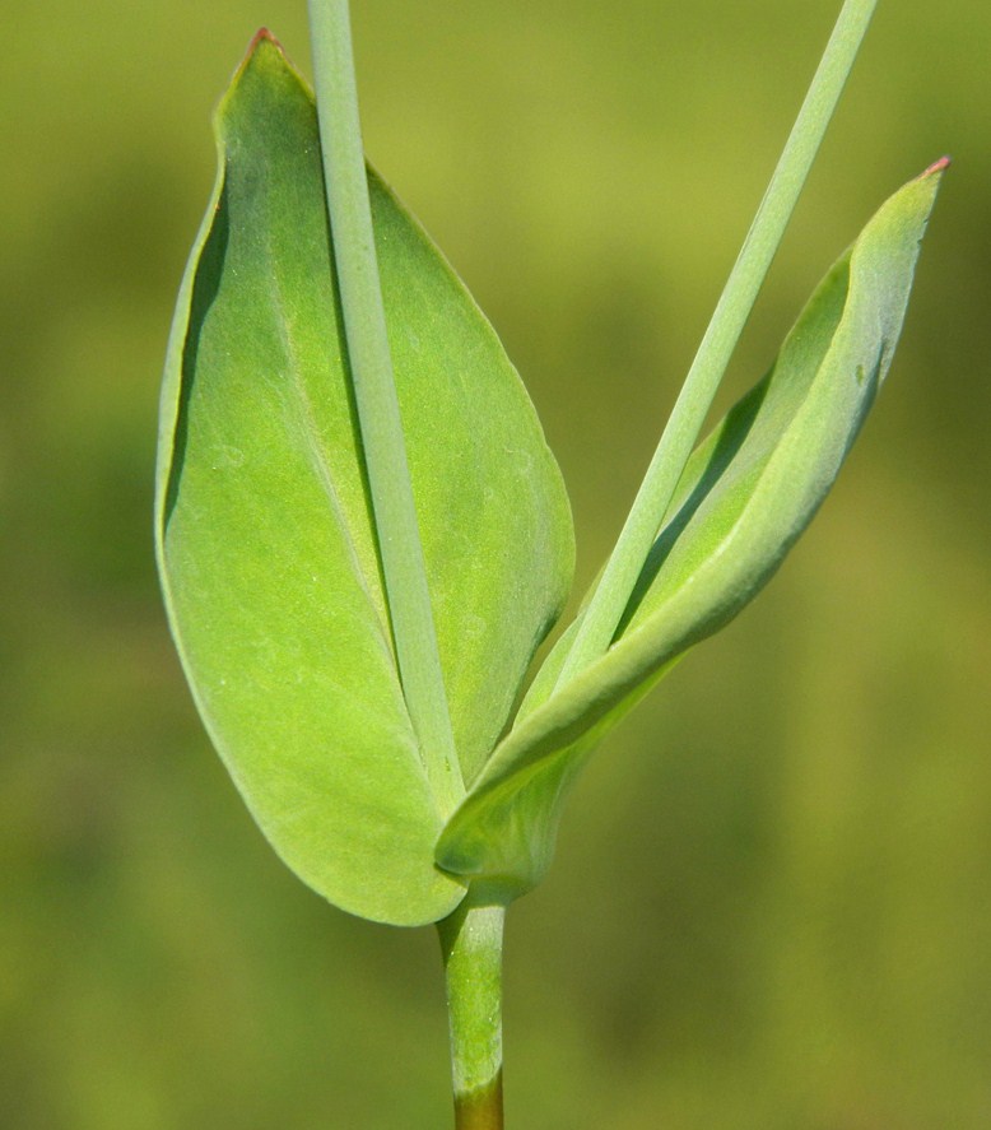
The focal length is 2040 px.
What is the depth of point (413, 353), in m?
0.10
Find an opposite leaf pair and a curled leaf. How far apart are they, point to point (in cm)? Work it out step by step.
Opposite leaf pair: pixel (474, 520), depth: about 9.9 cm
Curled leaf: pixel (707, 544), depth: about 9.2 cm
Difference in the image plane: about 1.1 cm
Depth difference = 9.9 - 9.2 = 0.7 cm
Distance = sqrt(difference in the image plane^2 + depth difference^2) = sqrt(1.1^2 + 0.7^2) = 1.3 cm
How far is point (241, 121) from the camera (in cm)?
9.2
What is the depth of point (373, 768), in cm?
9.1
